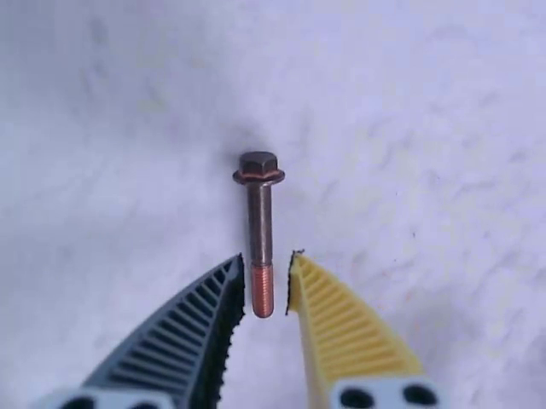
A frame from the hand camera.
Where along the depth axis is the point at x=179, y=54, counting from the camera? About 14.6 centimetres.
Report the depth value at the point at x=413, y=308. About 18.6 centimetres.
ok so the point at x=87, y=339 and the point at x=68, y=14, which one is further away from the camera in this shot The point at x=87, y=339.
What's the range from the camera to the bolt located at x=260, y=231? About 16.0 centimetres.
what is distance of the point at x=380, y=115 to the camera About 15.8 centimetres.
I'd like the distance from the camera to the point at x=65, y=349. About 17.1 centimetres.
Less than 40 centimetres between the lens and the point at x=345, y=250? Write 1 for yes and 0 for no. 1
How far from the bolt located at x=260, y=231 is the point at x=345, y=250? About 4.2 centimetres.
